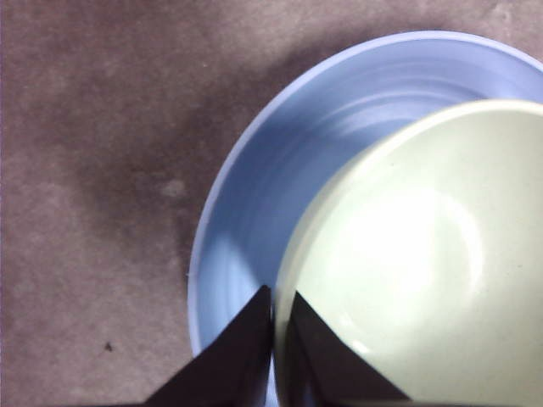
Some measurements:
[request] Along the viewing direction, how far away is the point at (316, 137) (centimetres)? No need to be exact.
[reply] roughly 17cm
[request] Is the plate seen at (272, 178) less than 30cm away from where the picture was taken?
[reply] yes
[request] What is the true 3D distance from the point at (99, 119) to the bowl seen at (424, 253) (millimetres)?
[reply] roughly 137mm
